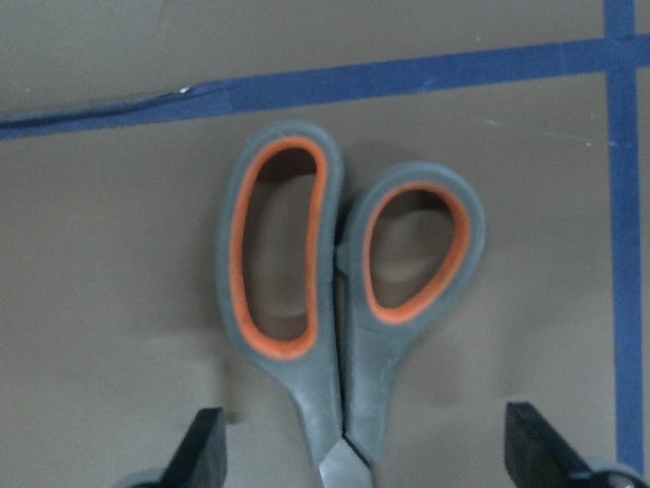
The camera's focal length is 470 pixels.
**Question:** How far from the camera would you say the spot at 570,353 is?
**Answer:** 15.7 centimeters

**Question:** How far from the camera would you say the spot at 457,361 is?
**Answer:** 15.5 centimeters

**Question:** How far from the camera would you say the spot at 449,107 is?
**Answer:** 14.3 centimeters

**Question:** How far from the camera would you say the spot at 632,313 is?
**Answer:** 15.7 centimeters

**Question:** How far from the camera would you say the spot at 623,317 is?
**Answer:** 15.6 centimeters

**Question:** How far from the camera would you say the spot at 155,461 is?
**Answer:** 15.2 centimeters

